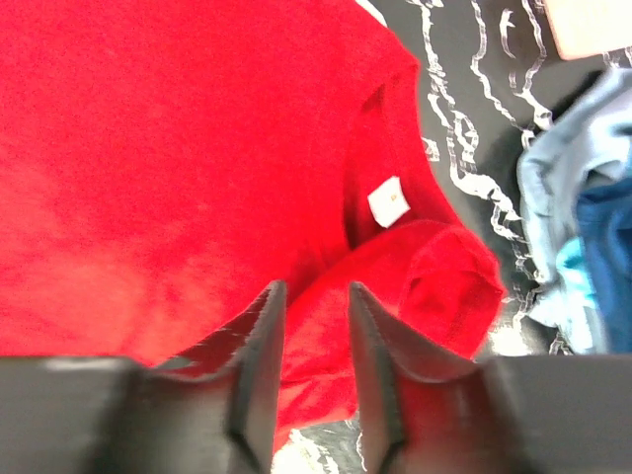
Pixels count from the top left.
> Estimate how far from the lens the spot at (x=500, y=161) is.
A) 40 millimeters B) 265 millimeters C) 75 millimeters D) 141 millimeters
B
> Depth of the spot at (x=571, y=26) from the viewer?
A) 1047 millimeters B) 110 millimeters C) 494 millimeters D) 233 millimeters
D
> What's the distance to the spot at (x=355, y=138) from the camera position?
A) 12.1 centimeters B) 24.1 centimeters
B
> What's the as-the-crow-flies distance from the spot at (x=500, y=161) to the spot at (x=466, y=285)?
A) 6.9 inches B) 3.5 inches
B
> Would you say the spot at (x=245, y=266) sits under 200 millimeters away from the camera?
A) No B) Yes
A
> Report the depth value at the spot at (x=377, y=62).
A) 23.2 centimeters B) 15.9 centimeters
A
